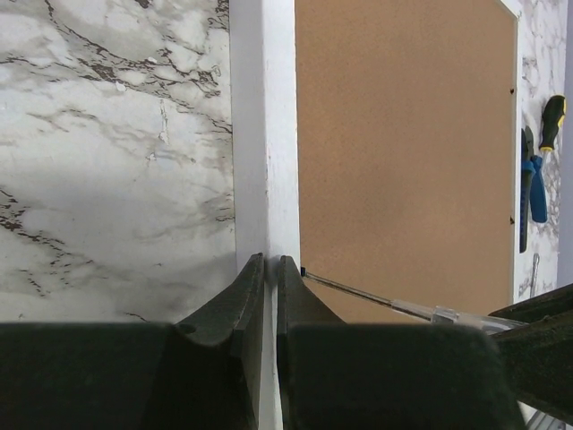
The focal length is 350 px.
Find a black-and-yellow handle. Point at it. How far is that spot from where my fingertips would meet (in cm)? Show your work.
Where the fingertips would meet: pixel (273, 263), depth ≈ 14.9 cm
Black-and-yellow handle: pixel (553, 112), depth ≈ 49.7 cm
Forward = object depth - fingertip depth = 49.7 - 14.9 = 34.8 cm
Right of the fingertips ≈ 38.6 cm
Down from the fingertips ≈ -17.2 cm
Total distance = √(forward² + right² + down²) = √(34.8² + 38.6² + (-17.2)²) = 54.7 cm
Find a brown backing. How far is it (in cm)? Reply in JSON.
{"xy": [405, 96], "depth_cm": 22.7}
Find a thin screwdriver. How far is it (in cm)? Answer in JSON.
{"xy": [502, 326], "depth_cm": 11.0}
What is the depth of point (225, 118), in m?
0.16
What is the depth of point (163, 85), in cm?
14.1
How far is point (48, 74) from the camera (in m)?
0.12
